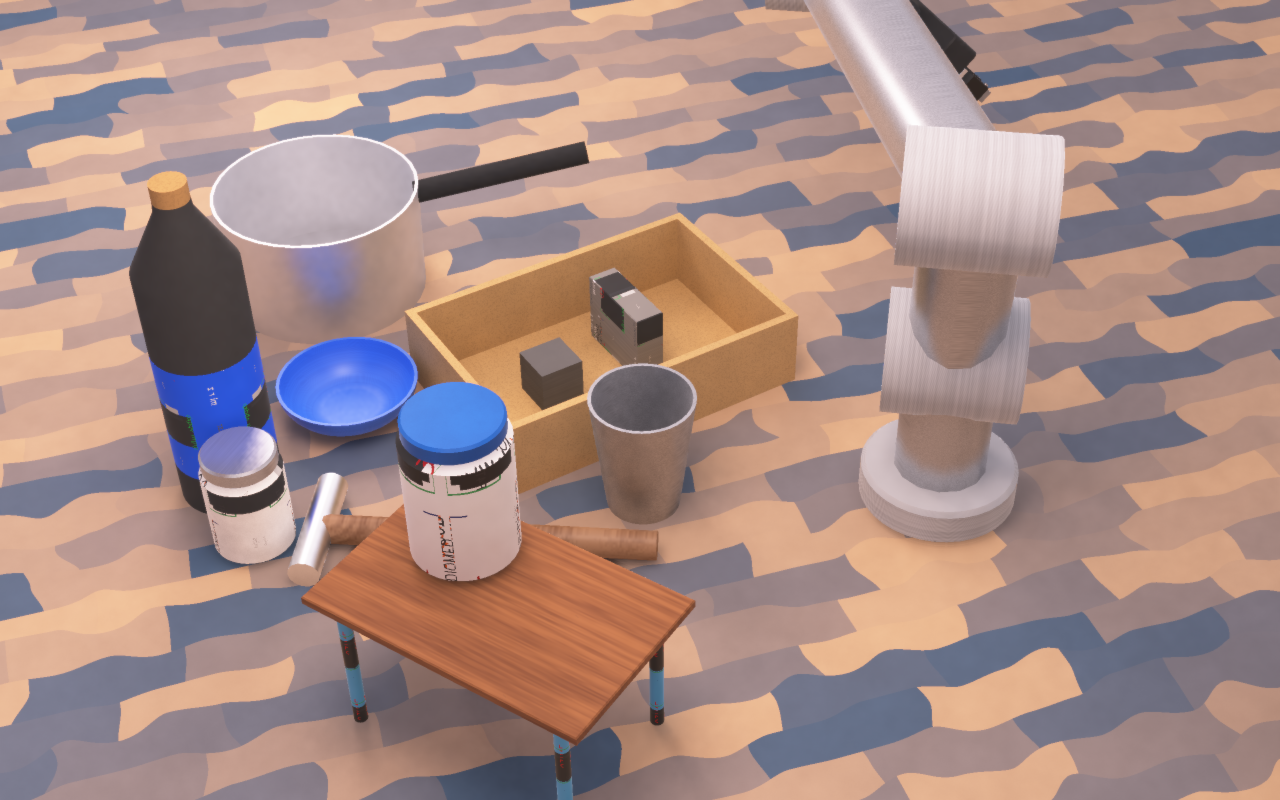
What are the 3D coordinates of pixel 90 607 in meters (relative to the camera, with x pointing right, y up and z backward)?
(-0.448, -0.169, -1.417)

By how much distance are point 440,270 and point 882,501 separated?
0.557m

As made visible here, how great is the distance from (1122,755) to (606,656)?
401 millimetres

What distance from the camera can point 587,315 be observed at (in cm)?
170.6

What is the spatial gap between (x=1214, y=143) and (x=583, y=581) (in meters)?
1.057

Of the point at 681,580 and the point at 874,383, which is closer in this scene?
the point at 681,580

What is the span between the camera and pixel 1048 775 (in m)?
1.274

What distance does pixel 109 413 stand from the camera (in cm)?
160.5

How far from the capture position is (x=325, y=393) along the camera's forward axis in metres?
1.617

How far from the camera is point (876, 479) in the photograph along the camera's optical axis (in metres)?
1.471

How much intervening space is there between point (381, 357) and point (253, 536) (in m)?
0.265

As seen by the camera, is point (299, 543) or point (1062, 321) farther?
point (1062, 321)

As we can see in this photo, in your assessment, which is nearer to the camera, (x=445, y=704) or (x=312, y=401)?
(x=445, y=704)

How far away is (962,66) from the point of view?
170.4 centimetres

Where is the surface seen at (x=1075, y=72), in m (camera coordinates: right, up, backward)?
(0.518, 0.389, -2.068)

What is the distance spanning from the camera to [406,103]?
2.032 m

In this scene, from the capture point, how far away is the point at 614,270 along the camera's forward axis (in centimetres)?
164.3
